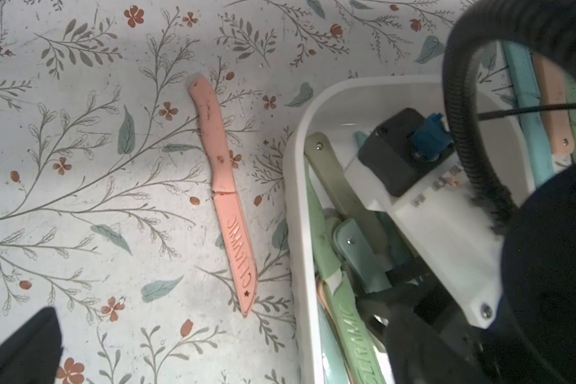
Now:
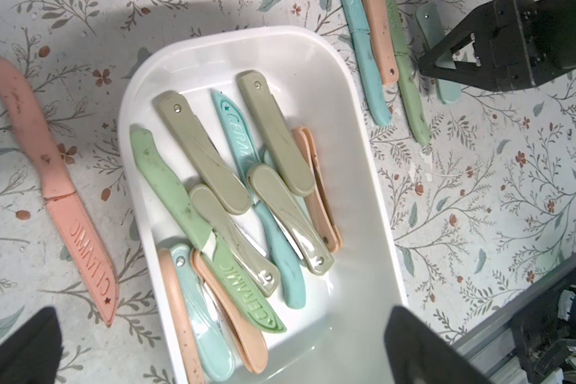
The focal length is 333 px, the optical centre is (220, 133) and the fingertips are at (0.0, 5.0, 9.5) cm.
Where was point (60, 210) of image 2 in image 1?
[222, 204]
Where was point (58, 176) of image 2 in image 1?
[226, 175]
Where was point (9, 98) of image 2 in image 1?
[202, 107]
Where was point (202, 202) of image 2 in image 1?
[338, 232]
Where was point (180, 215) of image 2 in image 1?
[316, 238]
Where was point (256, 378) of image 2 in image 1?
out of view
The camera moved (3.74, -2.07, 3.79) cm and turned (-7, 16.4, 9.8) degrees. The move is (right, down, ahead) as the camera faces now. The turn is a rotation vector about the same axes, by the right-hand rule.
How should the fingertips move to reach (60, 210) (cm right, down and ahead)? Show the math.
Match in image 1: (222, 204)
Lens distortion: small
Without the rotation = (222, 204) rotated by (7, -16.4, -9.8) degrees = (134, 171)
Disparity in x = 134 - 60 = 74 px
Pixels from centre = 134 - 220 = -86 px
Depth = (focal length * move right - pixels from centre * move ahead) / disparity = (333 * 3.74 - (-86) * 3.79) / 74 = (1245.42 - (-325.94)) / 74 = 1571.36 / 74 = 21.2 cm
Right of the camera ~ -10.3 cm
Down from the camera ~ 4.6 cm
From the fingertips = (right, down, depth) - fingertips = (-10.3, 4.6, 21.2) - (0.0, 5.0, 9.5) = (-10.3, -0.4, 11.7) cm
If I closed now, would that point be between the fingertips? no
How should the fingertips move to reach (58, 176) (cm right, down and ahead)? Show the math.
Match in image 1: (226, 175)
Lens distortion: small
Without the rotation = (226, 175) rotated by (7, -16.4, -9.8) degrees = (133, 141)
Disparity in x = 133 - 58 = 75 px
Pixels from centre = 133 - 220 = -87 px
Depth = (focal length * move right - pixels from centre * move ahead) / disparity = (333 * 3.74 - (-87) * 3.79) / 75 = (1245.42 - (-329.73)) / 75 = 1575.15 / 75 = 21.0 cm
Right of the camera ~ -10.3 cm
Down from the camera ~ 2.5 cm
From the fingertips = (right, down, depth) - fingertips = (-10.3, 2.5, 21.0) - (0.0, 5.0, 9.5) = (-10.3, -2.5, 11.5) cm
If I closed now, would that point be between the fingertips? no
